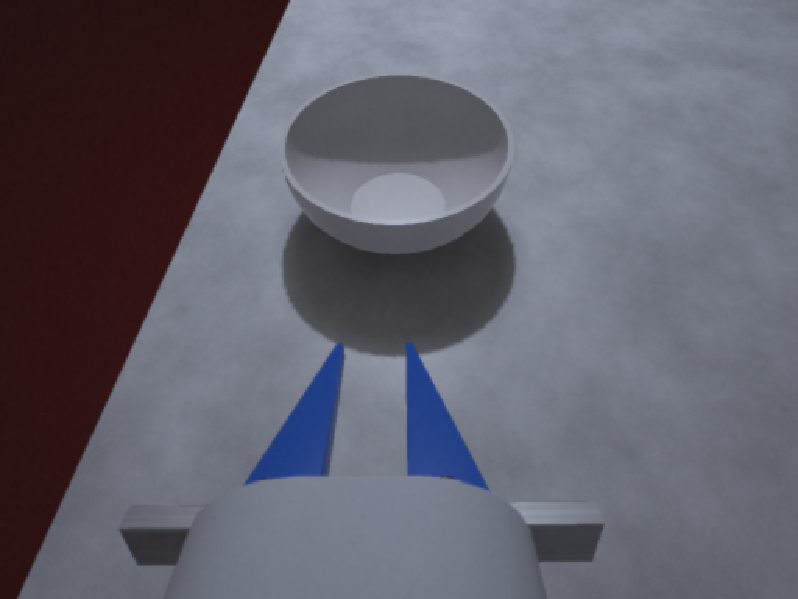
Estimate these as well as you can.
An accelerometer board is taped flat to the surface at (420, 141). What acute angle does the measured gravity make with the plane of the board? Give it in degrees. About 45 degrees
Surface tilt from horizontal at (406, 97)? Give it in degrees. About 80 degrees
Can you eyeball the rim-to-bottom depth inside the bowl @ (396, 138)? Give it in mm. About 64 mm
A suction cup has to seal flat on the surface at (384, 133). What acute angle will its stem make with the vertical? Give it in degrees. About 50 degrees
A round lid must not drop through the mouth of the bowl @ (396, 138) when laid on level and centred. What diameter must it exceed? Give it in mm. About 154 mm
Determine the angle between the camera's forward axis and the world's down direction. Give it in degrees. About 35 degrees
